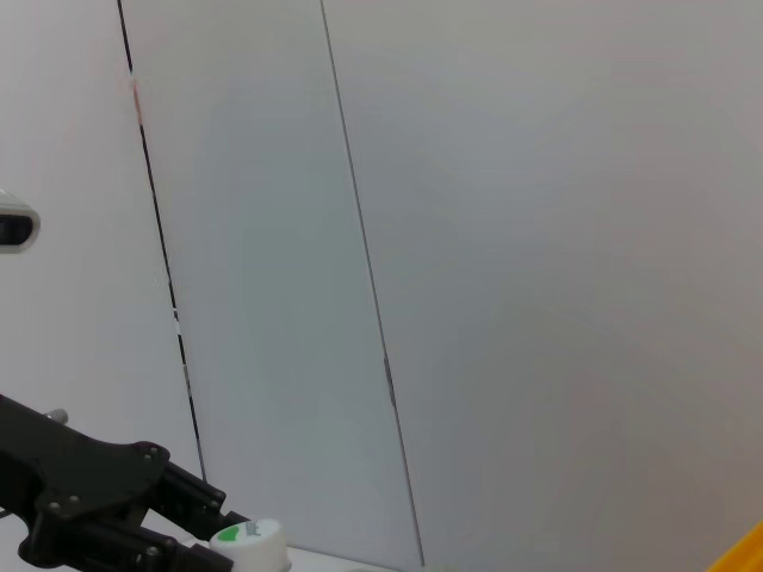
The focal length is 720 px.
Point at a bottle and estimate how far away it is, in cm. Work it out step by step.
Position in the image: (254, 547)
Edges: (209, 545), (286, 545)
Size in the image = 286 − 209 = 77 px
Actual size ≈ 3.3 cm
Distance = focal length × actual size / size in the image = 720 × 3.3 / 77 = 30.9 cm
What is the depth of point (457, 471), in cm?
64.5
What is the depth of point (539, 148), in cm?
53.9
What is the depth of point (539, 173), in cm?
54.2
